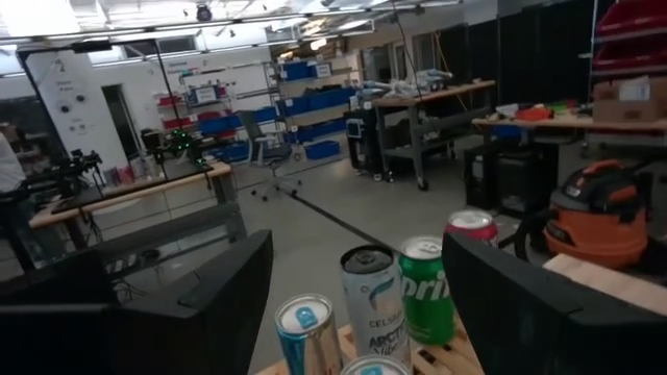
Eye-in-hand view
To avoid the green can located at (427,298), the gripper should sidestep left.
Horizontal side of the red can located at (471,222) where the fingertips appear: left
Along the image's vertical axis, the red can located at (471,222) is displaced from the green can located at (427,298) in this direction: up.
